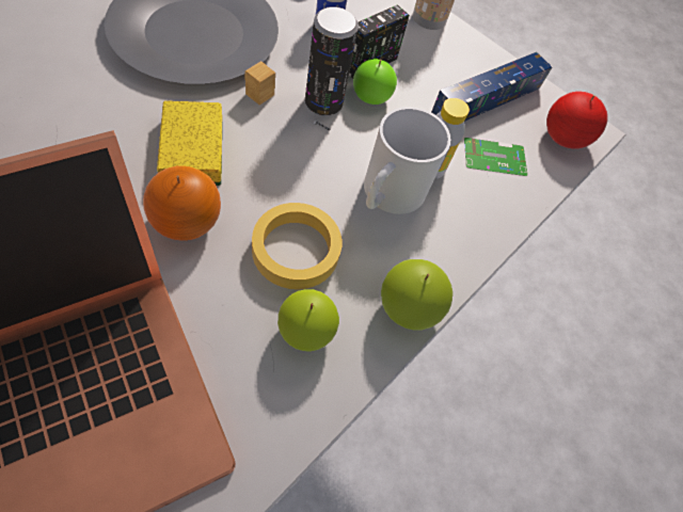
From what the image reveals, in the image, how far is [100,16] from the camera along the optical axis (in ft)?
2.56

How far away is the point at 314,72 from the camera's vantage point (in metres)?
0.69

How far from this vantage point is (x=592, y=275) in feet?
5.39

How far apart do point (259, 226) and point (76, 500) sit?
31.5cm

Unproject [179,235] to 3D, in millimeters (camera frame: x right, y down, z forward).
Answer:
(-171, -22, 580)

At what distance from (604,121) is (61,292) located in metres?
0.69

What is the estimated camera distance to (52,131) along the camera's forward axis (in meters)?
0.67

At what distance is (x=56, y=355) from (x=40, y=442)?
0.08 m

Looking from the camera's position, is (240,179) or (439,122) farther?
(240,179)

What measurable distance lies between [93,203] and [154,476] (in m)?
0.24

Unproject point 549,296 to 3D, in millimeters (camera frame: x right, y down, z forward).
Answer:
(599, 116, 1587)

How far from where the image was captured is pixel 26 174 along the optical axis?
41.1 cm

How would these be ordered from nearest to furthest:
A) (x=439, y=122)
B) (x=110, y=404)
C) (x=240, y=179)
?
(x=110, y=404), (x=439, y=122), (x=240, y=179)

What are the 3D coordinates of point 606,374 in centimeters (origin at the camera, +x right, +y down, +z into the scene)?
(71.7, 32.2, 148.8)

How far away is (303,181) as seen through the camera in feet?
2.25

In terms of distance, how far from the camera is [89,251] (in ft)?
1.64

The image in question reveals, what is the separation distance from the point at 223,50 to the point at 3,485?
0.59 metres

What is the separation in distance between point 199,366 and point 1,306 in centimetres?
18.7

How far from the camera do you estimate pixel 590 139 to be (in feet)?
2.42

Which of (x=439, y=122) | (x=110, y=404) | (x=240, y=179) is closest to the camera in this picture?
(x=110, y=404)

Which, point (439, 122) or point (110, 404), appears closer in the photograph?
point (110, 404)

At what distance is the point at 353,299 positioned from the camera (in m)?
0.61
